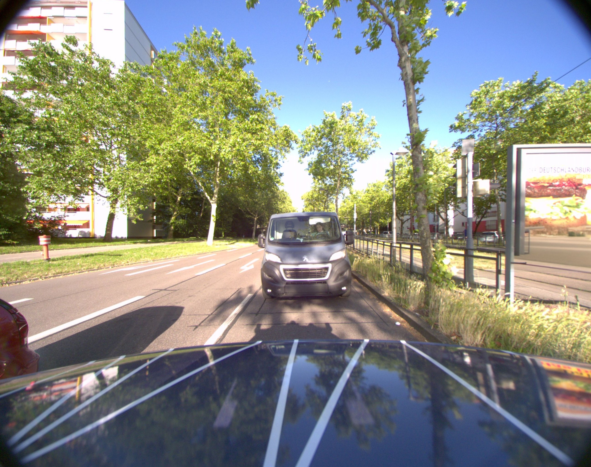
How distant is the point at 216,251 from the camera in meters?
19.7

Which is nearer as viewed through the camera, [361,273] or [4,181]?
[361,273]

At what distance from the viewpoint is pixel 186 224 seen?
35.5 metres

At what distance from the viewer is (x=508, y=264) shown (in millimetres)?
3265

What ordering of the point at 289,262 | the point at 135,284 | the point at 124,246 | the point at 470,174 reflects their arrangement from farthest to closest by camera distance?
1. the point at 124,246
2. the point at 135,284
3. the point at 470,174
4. the point at 289,262

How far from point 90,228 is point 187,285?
40.0m

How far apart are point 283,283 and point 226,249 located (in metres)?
19.0

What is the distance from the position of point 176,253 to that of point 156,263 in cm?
374

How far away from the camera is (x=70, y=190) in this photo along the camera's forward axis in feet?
45.9

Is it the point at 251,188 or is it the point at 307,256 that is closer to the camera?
the point at 307,256

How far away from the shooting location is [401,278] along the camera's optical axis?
19.9 feet

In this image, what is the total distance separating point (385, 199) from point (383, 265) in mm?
35026

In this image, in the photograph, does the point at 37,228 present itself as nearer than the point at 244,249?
Yes

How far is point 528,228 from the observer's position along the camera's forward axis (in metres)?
3.11

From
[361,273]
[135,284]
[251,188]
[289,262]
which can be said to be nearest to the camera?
[289,262]

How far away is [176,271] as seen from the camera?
1009 cm

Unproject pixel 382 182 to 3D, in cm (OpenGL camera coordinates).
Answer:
(1668, 1045, -4058)

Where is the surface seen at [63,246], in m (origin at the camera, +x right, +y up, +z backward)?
(-18.16, -0.81, -16.19)

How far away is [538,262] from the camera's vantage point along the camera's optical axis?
3162 mm

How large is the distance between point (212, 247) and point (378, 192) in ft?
107

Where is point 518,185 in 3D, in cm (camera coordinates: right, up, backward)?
(341, 78, -319)

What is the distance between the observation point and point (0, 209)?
42.6 ft

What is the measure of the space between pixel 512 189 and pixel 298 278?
149 inches
